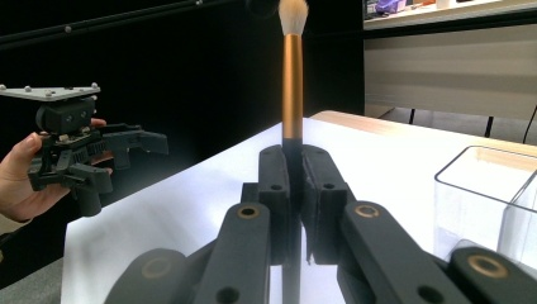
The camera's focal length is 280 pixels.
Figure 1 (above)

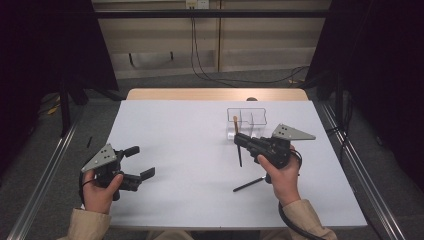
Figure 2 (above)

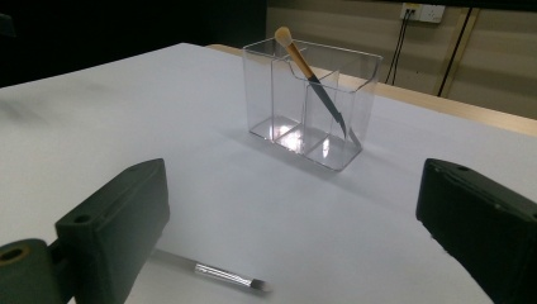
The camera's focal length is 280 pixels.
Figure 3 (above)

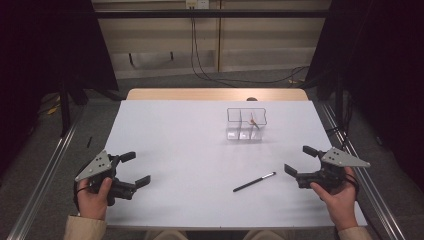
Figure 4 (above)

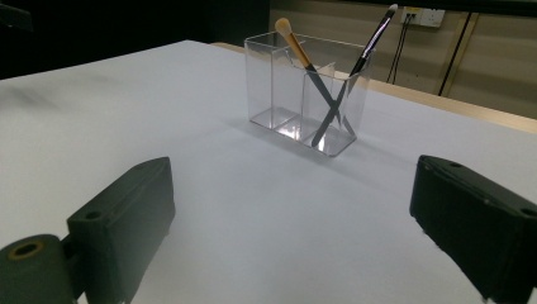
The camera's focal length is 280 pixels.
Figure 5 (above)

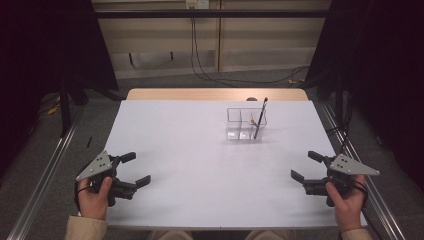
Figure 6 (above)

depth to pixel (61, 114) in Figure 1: 28.8 cm
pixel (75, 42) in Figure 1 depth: 101.9 cm
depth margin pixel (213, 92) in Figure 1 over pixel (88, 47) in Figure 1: 36.3 cm
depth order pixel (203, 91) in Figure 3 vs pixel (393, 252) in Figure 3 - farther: pixel (203, 91) in Figure 3
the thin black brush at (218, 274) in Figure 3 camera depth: 18.5 cm
